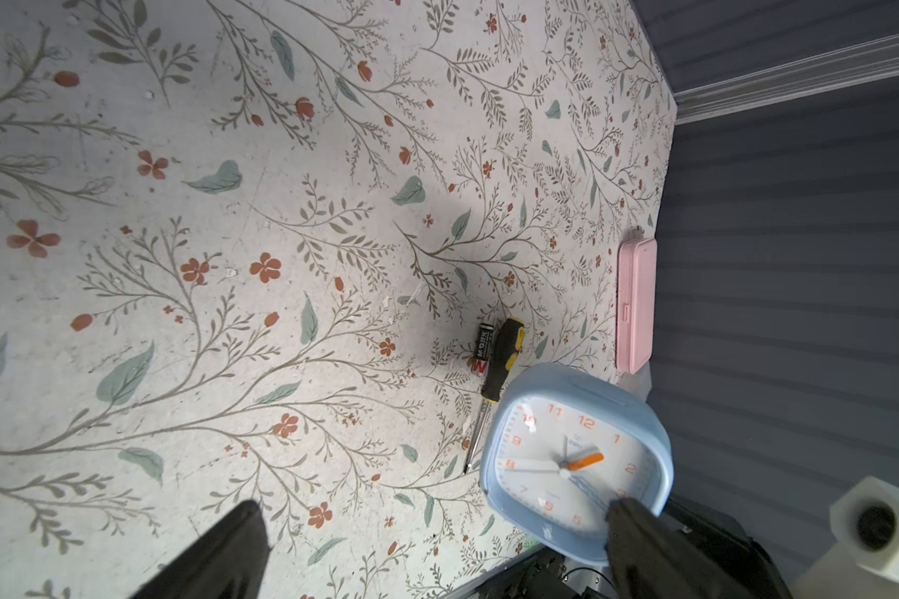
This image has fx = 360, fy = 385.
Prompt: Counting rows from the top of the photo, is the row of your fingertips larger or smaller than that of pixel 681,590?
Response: Smaller

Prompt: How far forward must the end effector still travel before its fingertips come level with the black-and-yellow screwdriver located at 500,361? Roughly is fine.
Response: 23 cm

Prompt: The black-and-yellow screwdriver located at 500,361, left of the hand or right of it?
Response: Right

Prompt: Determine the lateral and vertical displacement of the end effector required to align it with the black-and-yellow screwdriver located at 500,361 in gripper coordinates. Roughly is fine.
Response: Right: 7 cm, down: 10 cm

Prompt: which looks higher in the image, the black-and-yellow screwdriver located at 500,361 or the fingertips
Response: The black-and-yellow screwdriver located at 500,361

